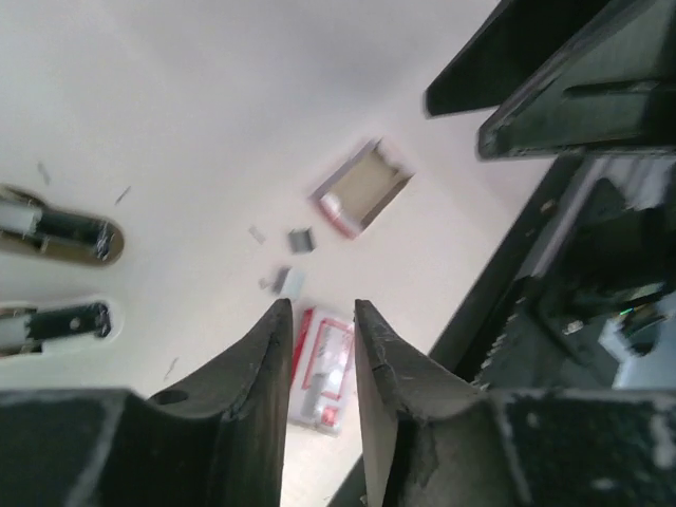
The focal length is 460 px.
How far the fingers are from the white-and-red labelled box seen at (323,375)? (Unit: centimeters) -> approx. 12.9 cm
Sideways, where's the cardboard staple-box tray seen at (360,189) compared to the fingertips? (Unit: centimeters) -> 2.6 cm right
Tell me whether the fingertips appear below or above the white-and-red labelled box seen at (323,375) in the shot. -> above
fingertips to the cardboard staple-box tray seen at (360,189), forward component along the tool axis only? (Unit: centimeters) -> approx. 16.9 cm
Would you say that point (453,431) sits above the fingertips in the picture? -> no
